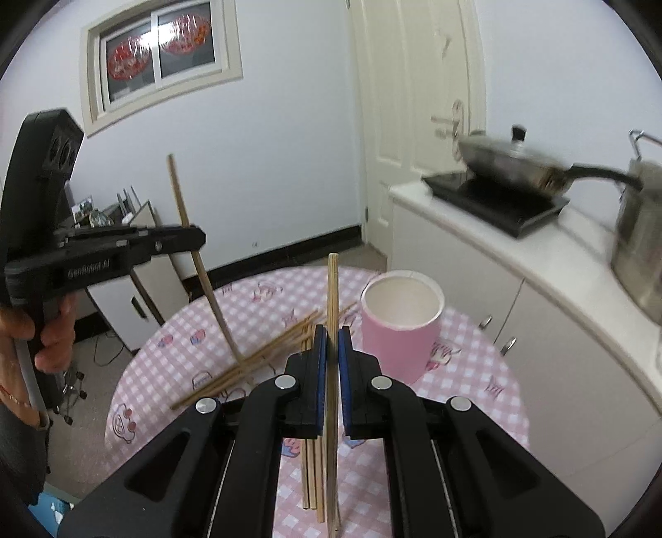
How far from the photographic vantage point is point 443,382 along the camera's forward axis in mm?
262

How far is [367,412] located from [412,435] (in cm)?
1.8

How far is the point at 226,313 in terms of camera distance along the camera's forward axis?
40.0 centimetres

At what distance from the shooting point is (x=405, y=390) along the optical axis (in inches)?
2.97

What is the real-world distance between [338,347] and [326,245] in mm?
1806

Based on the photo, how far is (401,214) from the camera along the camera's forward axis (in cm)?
59.8

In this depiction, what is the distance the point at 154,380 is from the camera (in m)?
0.289

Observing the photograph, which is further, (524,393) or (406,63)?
(406,63)

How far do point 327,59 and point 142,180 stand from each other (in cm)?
135.4

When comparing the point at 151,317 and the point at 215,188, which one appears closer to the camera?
the point at 151,317

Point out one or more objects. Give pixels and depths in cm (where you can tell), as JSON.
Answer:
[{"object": "pink cup", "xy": [400, 326]}, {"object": "low cabinet", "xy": [133, 291], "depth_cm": 88.9}]

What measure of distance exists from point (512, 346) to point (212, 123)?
64.14 inches

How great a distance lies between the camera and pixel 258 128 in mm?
1311

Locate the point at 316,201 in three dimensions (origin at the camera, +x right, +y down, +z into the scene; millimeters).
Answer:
(-91, -465, 1704)

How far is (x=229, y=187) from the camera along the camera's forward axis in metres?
1.430

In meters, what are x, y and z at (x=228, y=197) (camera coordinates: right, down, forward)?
(-0.629, -0.448, 1.463)

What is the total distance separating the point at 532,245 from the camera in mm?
356

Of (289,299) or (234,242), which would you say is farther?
(234,242)
